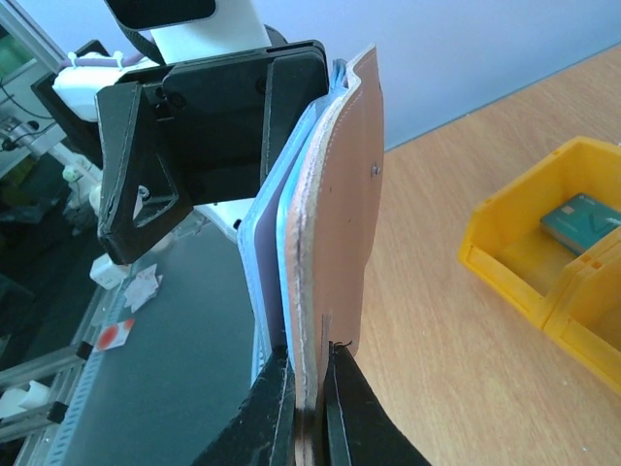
- Compared with the point at x=33, y=44, is the point at x=599, y=130 closer to the camera?
= Yes.
- Which sits in front relative to the camera, the point at x=180, y=129 or the point at x=545, y=392?
= point at x=180, y=129
- From the camera's viewpoint, is the point at x=221, y=264 closer in than the point at x=54, y=106?
= No.
- Camera-to-point at x=50, y=279 range, in inches? Just the number.
= 134.1
